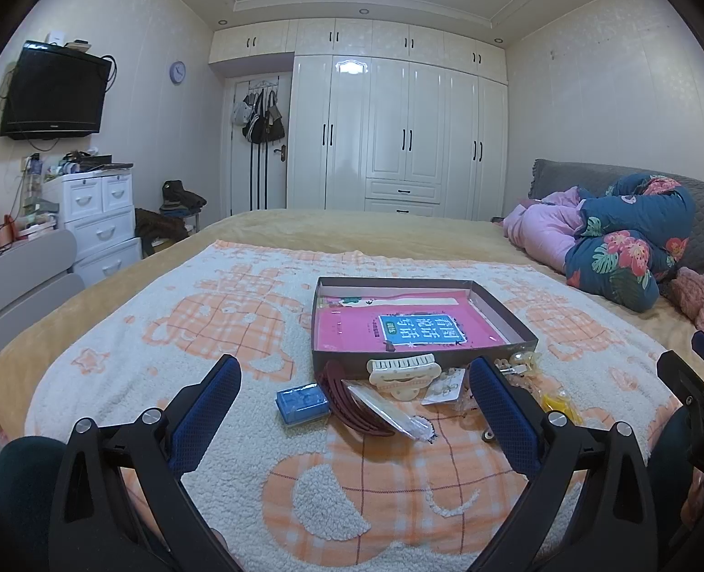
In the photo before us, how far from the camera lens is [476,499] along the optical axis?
152 millimetres

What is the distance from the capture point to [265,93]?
2.669 meters

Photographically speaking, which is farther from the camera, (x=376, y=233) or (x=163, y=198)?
(x=163, y=198)

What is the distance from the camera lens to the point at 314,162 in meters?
2.589

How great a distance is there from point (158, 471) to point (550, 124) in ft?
9.621

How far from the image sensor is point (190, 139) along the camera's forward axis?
2219 millimetres

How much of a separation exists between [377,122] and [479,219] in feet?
4.956

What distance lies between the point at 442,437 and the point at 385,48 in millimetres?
3243

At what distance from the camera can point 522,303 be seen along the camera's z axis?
509mm

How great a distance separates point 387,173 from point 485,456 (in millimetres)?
2781

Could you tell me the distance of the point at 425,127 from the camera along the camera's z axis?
97.30 inches

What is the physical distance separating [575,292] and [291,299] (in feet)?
2.349

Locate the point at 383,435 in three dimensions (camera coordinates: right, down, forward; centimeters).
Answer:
(2.6, 12.2, 20.5)

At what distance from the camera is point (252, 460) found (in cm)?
18.5

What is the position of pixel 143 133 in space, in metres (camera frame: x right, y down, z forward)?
(-1.628, -1.181, 1.479)

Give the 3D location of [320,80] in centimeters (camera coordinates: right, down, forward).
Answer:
(-31.9, -206.5, 226.4)

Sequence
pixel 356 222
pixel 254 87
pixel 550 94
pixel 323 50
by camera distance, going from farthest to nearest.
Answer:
1. pixel 254 87
2. pixel 323 50
3. pixel 550 94
4. pixel 356 222

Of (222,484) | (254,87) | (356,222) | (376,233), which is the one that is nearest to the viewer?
(222,484)

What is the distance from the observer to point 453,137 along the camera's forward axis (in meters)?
2.503

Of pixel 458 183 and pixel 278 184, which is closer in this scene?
pixel 458 183

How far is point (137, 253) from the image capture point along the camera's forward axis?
4.196 ft

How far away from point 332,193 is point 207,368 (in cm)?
262.7

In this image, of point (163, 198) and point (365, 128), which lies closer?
point (163, 198)
